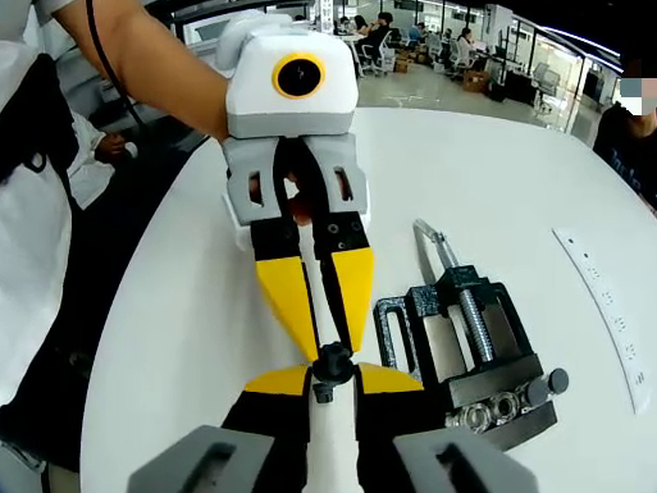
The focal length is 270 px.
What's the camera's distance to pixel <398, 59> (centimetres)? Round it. 371 cm
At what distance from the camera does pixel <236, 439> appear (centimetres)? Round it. 5 cm
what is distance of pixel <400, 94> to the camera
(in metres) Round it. 2.97 m
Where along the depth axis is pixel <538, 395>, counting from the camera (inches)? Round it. 4 in
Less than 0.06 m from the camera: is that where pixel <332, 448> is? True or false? false
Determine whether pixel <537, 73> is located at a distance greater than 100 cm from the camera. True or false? true
